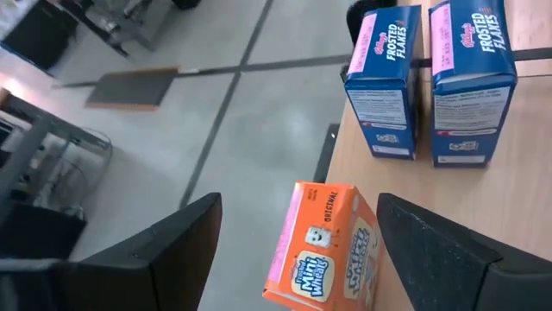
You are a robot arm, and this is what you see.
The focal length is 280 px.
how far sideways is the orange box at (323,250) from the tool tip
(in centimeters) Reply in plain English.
Best guess: 1.4 centimetres to the right.
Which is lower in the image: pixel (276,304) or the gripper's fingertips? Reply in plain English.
Pixel (276,304) is lower in the image.
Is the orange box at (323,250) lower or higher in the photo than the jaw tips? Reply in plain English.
In the photo, the orange box at (323,250) appears lower than the jaw tips.
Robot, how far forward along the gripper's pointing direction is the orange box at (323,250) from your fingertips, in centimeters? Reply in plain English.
2.6 centimetres ahead.
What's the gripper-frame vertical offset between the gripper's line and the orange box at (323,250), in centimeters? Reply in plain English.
Moving 4.2 centimetres down aligns it.
